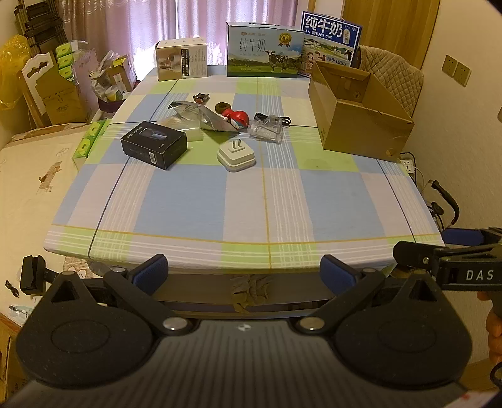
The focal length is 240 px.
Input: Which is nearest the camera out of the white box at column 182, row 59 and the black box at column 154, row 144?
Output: The black box
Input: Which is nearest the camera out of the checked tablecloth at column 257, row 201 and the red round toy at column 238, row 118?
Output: The checked tablecloth
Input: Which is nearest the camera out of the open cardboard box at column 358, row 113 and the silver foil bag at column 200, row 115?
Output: The open cardboard box
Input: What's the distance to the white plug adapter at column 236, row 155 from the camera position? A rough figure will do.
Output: 44 centimetres
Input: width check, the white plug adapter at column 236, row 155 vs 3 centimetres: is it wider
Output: Yes
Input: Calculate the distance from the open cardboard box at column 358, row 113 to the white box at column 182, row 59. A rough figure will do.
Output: 60 centimetres
